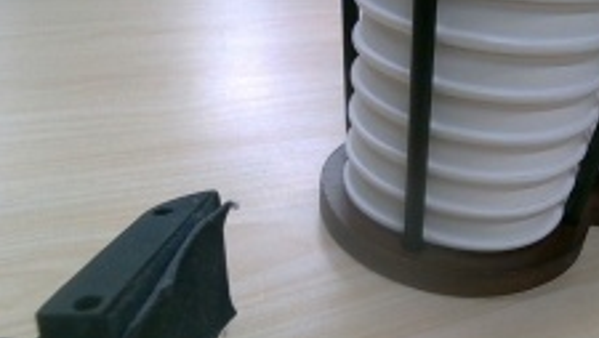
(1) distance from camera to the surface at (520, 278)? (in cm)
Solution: 18.8 cm
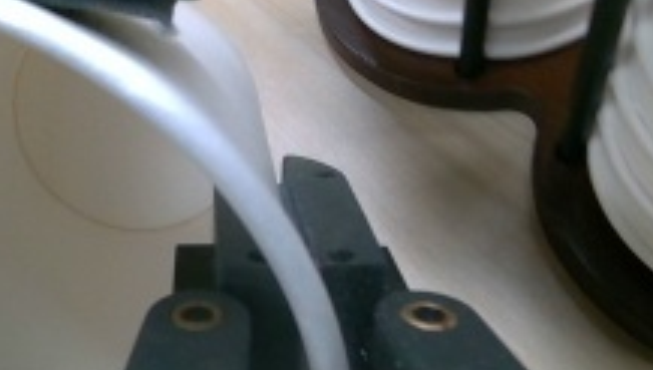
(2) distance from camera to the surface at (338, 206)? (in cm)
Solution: 9.2 cm
